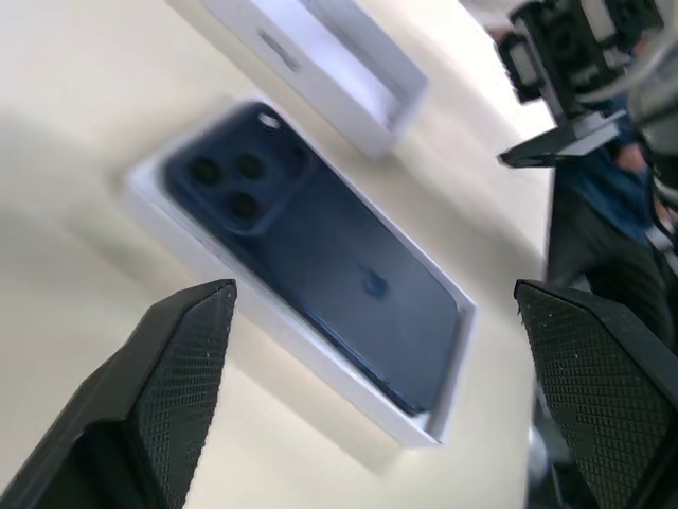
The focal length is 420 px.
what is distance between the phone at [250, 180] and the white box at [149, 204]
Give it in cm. 4.1 centimetres
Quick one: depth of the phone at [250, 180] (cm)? 17.5 centimetres
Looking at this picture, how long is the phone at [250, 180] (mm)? 154 millimetres
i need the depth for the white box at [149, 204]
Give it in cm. 15.3 centimetres
